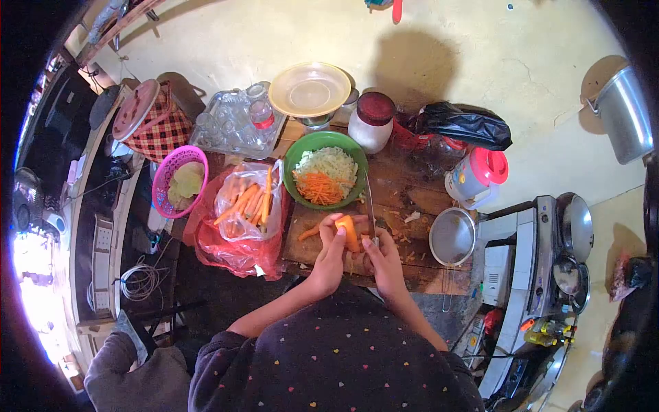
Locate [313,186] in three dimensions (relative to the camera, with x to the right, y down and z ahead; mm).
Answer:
(-70, -58, 589)

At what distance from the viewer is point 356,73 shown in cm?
55.3

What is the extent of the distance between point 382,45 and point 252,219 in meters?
0.619

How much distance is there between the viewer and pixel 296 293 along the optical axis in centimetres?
32.8

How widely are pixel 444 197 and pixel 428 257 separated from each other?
20.8 cm

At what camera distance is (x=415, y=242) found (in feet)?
2.059

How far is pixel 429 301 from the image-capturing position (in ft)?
4.074

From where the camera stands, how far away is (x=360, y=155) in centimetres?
61.4

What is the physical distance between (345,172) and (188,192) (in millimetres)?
500

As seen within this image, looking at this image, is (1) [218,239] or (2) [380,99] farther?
(1) [218,239]

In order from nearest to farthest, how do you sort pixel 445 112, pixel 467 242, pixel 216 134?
pixel 445 112, pixel 467 242, pixel 216 134

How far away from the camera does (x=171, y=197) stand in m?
0.558

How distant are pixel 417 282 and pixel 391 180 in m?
0.338

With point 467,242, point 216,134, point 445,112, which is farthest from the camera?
point 216,134

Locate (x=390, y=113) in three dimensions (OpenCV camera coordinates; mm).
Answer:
(141, -253, 517)

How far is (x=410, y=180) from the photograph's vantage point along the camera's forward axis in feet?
2.178

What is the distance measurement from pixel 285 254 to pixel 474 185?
601 millimetres

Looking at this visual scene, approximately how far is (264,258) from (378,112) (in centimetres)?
50.7

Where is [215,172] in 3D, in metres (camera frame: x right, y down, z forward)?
(-0.452, -0.129, 0.678)

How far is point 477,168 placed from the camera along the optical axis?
46.8 cm

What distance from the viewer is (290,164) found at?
0.623 metres

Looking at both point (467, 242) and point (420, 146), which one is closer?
point (467, 242)
